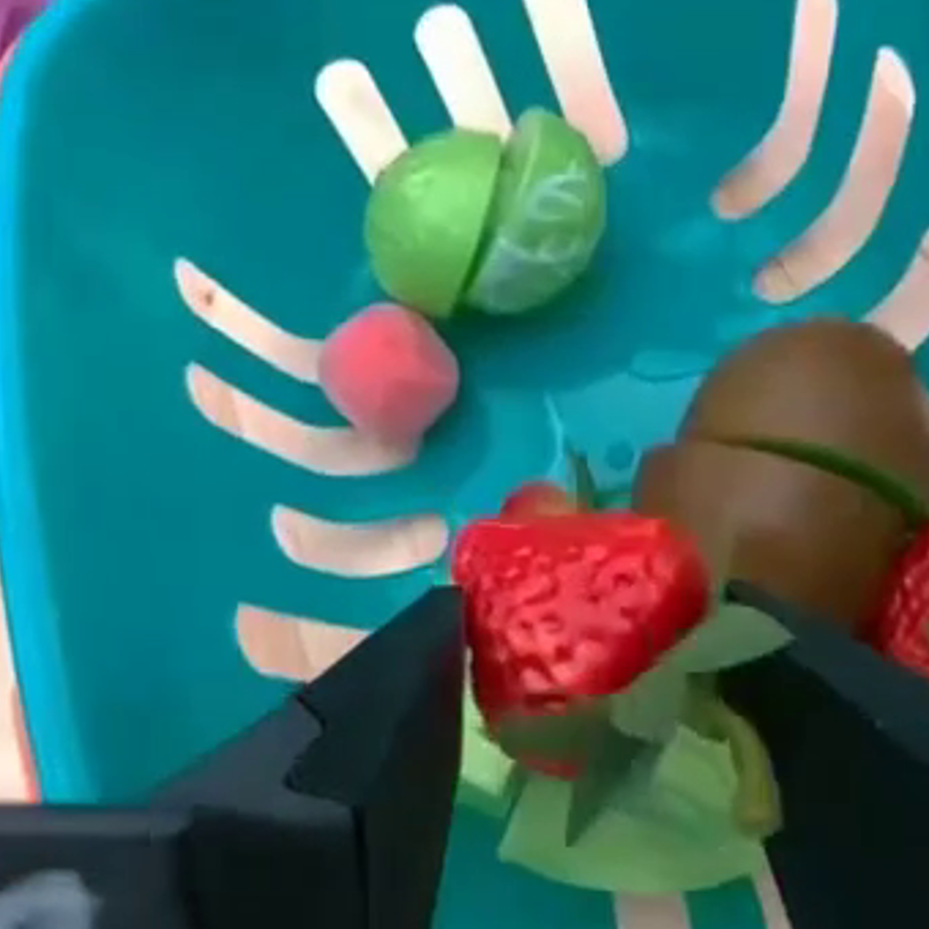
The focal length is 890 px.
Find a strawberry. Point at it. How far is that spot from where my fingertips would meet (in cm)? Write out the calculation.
Where the fingertips would meet: at (588, 621), depth ≈ 10.9 cm
Strawberry: at (588, 588), depth ≈ 10.0 cm
Forward = object depth − fingertip depth = 10.0 − 10.9 = -0.9 cm
Right of the fingertips ≈ -0.1 cm
Down from the fingertips ≈ -0.5 cm
Straight-line distance = √(forward² + right² + down²) = √((-0.9)² + (-0.1)² + (-0.5)²) = 1.0 cm
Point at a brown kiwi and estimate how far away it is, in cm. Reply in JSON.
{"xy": [818, 383], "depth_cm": 15.2}
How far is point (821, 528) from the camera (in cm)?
14.2
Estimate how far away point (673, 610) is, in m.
0.10
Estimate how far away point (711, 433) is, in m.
0.16
